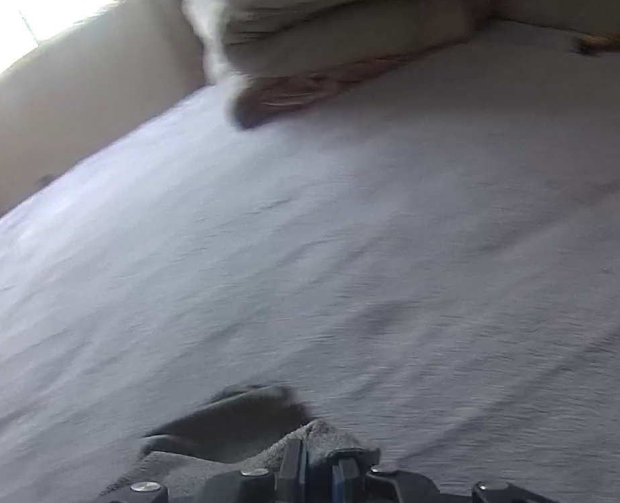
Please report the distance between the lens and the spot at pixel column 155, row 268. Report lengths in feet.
About 1.8 ft.

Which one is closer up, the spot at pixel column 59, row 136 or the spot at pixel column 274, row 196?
The spot at pixel column 274, row 196.

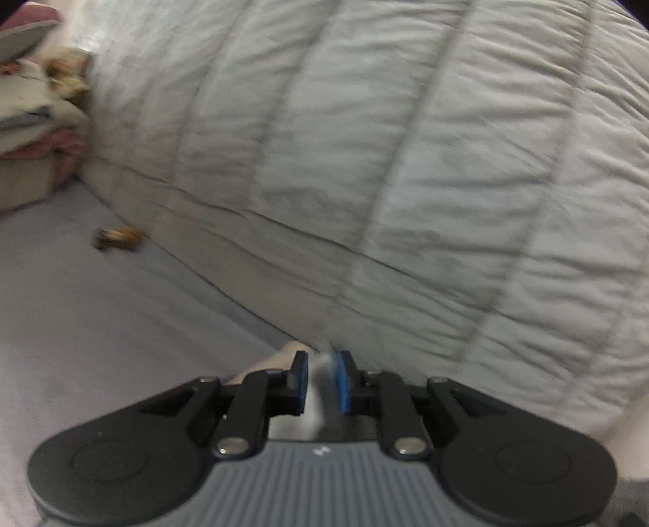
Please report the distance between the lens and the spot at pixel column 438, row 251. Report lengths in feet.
About 0.9 ft.

